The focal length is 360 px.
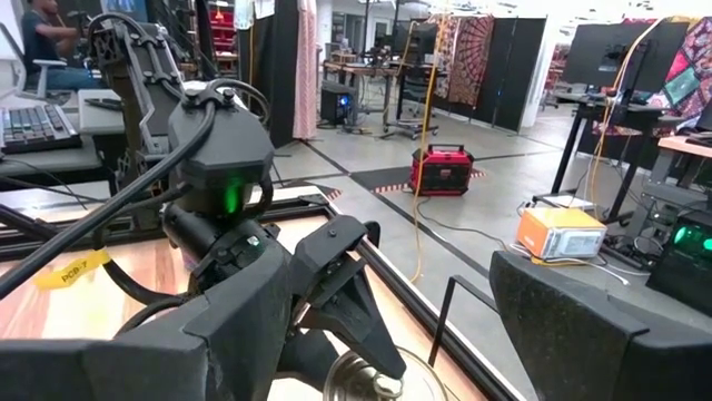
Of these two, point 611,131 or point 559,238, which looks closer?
point 559,238

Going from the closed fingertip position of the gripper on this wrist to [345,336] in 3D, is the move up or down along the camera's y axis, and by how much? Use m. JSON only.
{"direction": "down", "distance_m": 0.069}

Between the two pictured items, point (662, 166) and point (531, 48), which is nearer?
point (662, 166)

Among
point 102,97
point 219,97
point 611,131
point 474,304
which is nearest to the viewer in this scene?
point 219,97

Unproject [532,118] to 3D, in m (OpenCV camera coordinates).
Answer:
(2.685, -1.309, 5.603)

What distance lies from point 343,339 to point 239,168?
128 millimetres

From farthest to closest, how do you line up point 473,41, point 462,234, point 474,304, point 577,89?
1. point 473,41
2. point 577,89
3. point 462,234
4. point 474,304

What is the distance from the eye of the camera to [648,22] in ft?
8.476

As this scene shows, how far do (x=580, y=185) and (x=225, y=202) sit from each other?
3.839 m

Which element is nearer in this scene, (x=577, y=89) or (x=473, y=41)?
(x=577, y=89)

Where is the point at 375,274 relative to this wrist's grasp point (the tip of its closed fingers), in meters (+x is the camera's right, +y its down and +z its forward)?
(0.016, 0.111, 0.538)

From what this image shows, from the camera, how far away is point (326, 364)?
284 mm

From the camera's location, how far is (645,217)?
8.074 feet

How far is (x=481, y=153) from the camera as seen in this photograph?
455.0 cm

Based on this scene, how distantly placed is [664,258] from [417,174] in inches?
68.78

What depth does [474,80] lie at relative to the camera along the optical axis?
563.7 cm

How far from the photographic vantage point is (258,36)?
132.45 inches

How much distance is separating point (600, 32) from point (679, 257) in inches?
74.24

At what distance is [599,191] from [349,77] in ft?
11.639

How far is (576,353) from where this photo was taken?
0.229ft

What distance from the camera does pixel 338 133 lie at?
15.680ft

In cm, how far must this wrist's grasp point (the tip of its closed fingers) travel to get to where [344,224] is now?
12.1

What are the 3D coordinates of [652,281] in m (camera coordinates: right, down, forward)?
(1.804, 0.488, 2.200)

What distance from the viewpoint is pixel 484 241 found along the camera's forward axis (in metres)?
2.546

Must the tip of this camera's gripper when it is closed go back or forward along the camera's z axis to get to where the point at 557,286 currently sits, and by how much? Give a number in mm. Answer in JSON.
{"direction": "back", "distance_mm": 31}

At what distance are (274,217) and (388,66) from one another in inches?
172.04

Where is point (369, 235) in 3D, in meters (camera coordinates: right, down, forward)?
(0.019, 0.069, 0.750)
